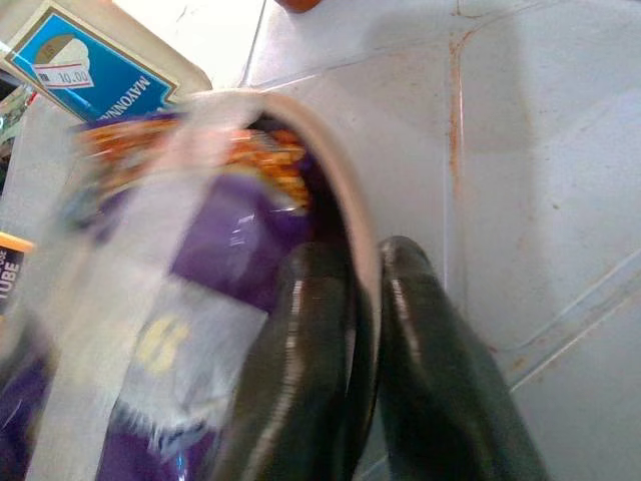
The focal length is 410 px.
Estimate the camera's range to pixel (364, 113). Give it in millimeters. 142
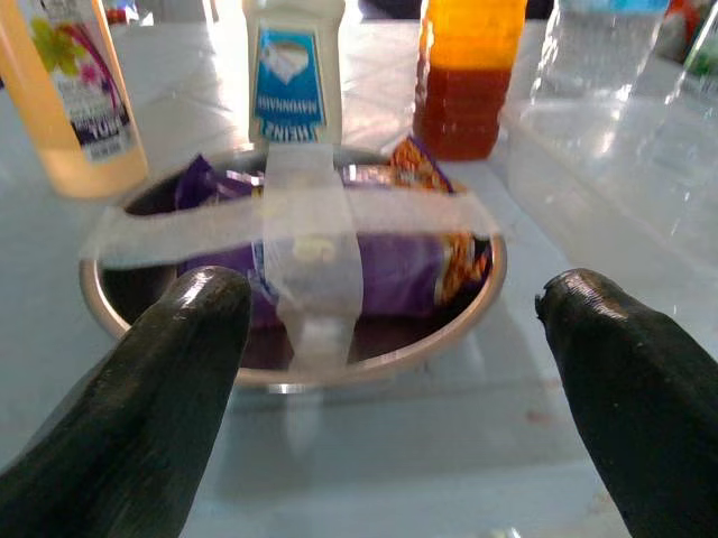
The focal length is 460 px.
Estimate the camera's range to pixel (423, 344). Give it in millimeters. 149
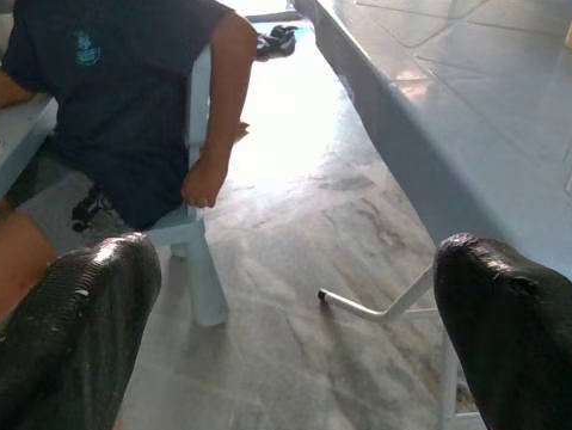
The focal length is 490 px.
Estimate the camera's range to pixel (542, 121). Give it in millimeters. 259
